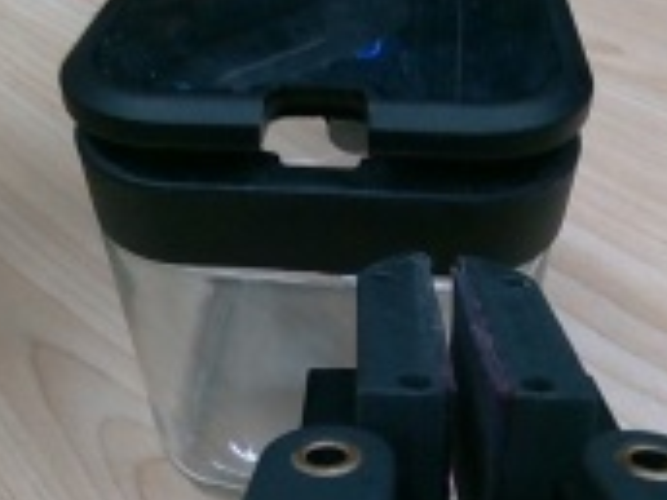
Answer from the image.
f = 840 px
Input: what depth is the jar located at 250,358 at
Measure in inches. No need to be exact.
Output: 5
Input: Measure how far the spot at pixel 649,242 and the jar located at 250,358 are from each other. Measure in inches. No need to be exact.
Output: 5
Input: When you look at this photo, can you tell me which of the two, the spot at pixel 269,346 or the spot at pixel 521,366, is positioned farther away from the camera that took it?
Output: spot at pixel 269,346
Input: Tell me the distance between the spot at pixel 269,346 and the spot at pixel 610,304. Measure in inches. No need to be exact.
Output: 4
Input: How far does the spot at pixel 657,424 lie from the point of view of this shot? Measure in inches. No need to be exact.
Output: 7
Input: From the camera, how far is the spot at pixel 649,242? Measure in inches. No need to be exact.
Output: 9
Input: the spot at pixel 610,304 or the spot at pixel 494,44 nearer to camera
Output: spot at pixel 494,44
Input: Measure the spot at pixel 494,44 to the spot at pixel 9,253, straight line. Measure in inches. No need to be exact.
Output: 6
